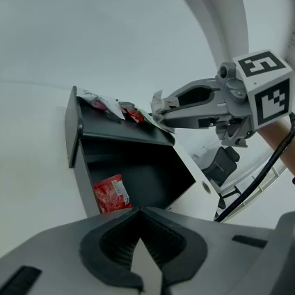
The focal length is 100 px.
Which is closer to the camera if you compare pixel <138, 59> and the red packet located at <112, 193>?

red packet located at <112, 193>

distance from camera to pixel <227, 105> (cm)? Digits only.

11.5

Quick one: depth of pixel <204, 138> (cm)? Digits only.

152.8

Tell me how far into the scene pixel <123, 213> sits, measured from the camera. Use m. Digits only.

0.082

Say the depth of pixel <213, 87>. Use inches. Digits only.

5.6

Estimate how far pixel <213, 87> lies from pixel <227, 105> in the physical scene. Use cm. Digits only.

5.1

